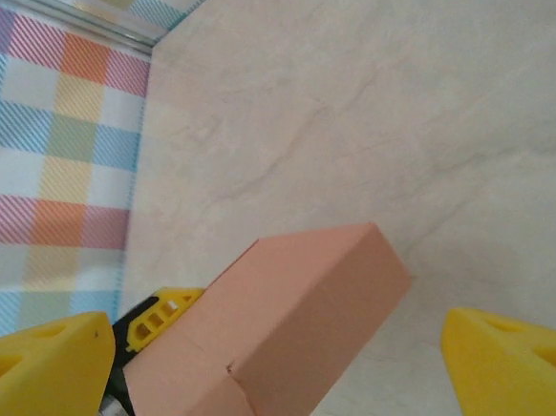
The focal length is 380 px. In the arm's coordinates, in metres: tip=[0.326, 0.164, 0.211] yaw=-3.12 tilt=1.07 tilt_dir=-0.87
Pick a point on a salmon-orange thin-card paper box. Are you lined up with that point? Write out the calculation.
Salmon-orange thin-card paper box: at (275, 330)
Going straight down, the gripper lands at: (535, 311)
Offset right in the picture ≈ -0.054 m
Offset up in the picture ≈ -0.005 m
Picture right, in the arm's axes = (cos(yaw), sin(yaw)) = (cos(-3.12), sin(-3.12)) = (-1.000, -0.022)
Picture up, in the arm's axes = (-sin(yaw), cos(yaw)) = (0.022, -1.000)
Move = offset right × picture right + offset up × picture up = -0.054 × (-1.000, -0.022) + (-0.005) × (0.022, -1.000) = (0.054, 0.006) m
New position = tip + move = (0.326, 0.164) + (0.054, 0.006) = (0.380, 0.170) m
Distance to move = √(0.054² + 0.006²) = 0.054 m
Lined up (within 0.02 m)? 0.054 ≥ 0.02, so no
